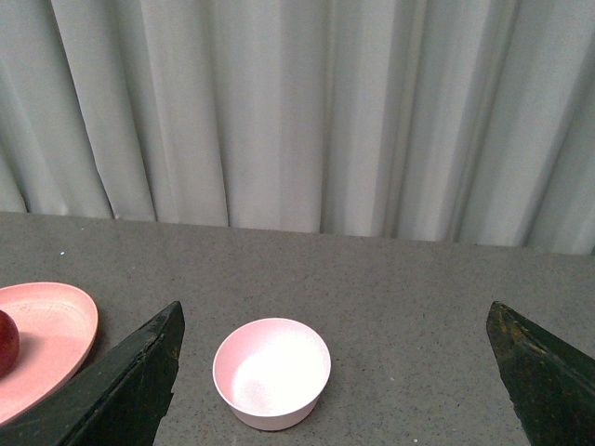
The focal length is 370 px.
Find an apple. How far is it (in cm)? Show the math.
Position in the image: (9, 332)
Endpoints: (9, 316), (9, 369)
Apparent size = 369 - 316 = 53 px
True size ≈ 6.1 cm
Depth = focal length * true size / apparent size = 370 * 6.1 / 53 = 42.6 cm
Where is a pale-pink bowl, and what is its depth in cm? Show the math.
Position in the image: (271, 366)
Endpoints: (242, 420), (296, 321)
Apparent size = sqrt((296 - 242)^2 + (420 - 321)^2) = 113 px
True size ≈ 12.5 cm
Depth = focal length * true size / apparent size = 370 * 12.5 / 113 = 40.9 cm
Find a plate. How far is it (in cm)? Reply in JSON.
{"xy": [54, 315], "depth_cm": 50.6}
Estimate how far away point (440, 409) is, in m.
0.39
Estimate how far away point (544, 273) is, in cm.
59.8
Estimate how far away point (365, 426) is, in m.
0.38
